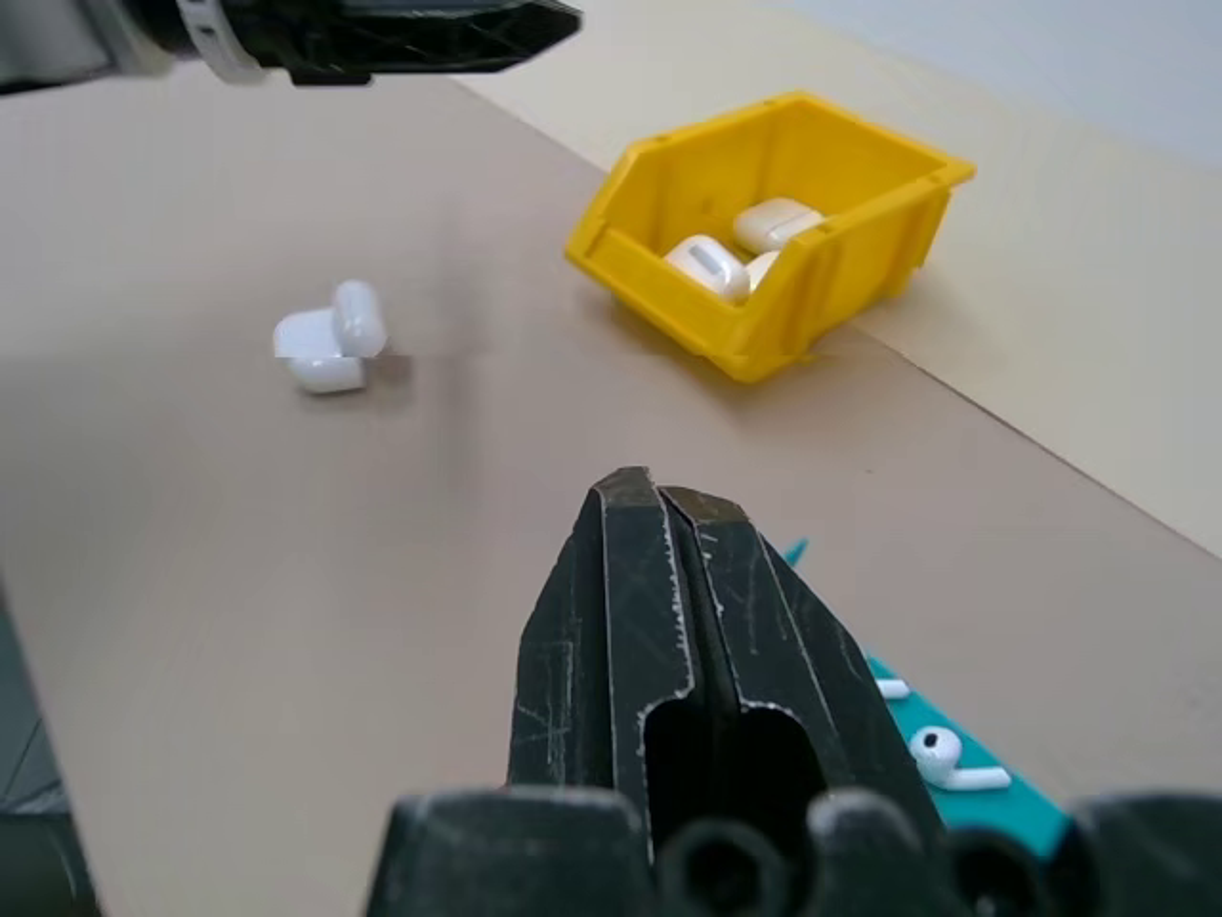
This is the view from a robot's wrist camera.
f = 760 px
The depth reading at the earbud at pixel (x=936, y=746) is 0.227 m.
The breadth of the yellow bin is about 0.150 m.
